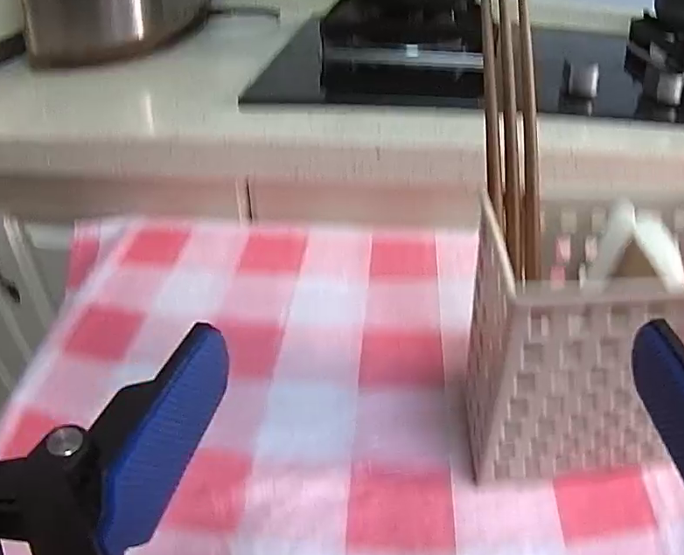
130 cm: is the black hob at pixel (433, 64) farther than that from the camera?
A. Yes B. No
B.
28 cm: is the pale counter at pixel (127, 107) farther than that from the camera?
A. Yes B. No
A.
30 cm: is pixel (282, 114) farther than that from the camera?
A. Yes B. No
A.
63 cm: is pixel (278, 525) farther than that from the camera?
A. Yes B. No
B.
11 cm: is the red-checked tablecloth at pixel (345, 525) farther than that from the camera?
A. No B. Yes
B.
